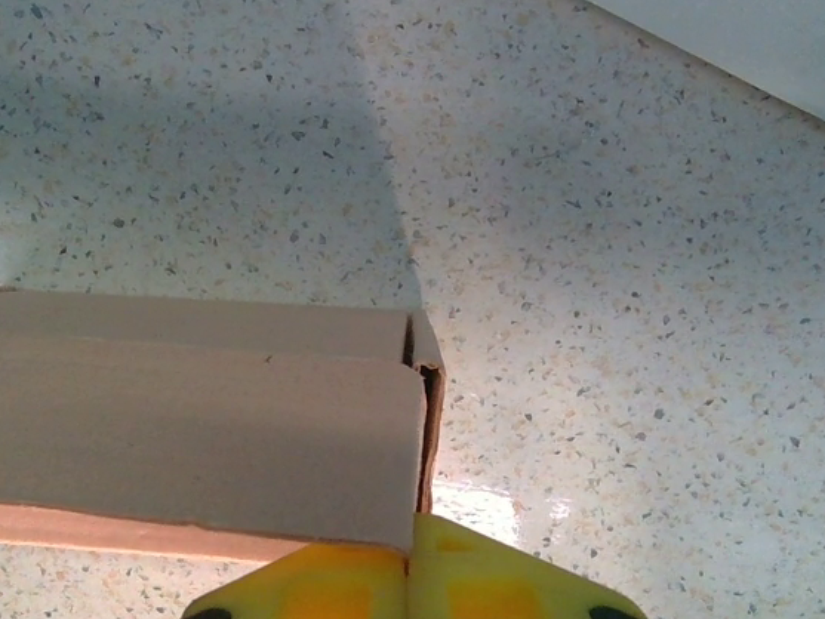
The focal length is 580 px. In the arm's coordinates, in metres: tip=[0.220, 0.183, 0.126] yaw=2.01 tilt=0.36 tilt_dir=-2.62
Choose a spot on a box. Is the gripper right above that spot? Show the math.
Box: at (160, 430)
Where the gripper would land: (416, 394)
Gap right in the image ≈ -0.038 m
Gap up in the image ≈ 0.020 m, after correcting for the viewing angle (in raw pixels, the point is below the landing spot)
Image right, in the arm's axes = (cos(yaw), sin(yaw)) = (cos(2.01), sin(2.01)) = (-0.425, 0.905)
Image up, in the arm's axes = (-sin(yaw), cos(yaw)) = (-0.905, -0.425)
Move = gap right × image right + gap up × image up = -0.038 × (-0.425, 0.905) + 0.020 × (-0.905, -0.425) = (-0.002, -0.043) m
Target = tip + move = (0.220, 0.183) + (-0.002, -0.043) = (0.218, 0.140) m
Distance to move = √((-0.002)² + (-0.043)²) = 0.043 m
Lined up (within 0.02 m)? 0.043 ≥ 0.02, so no
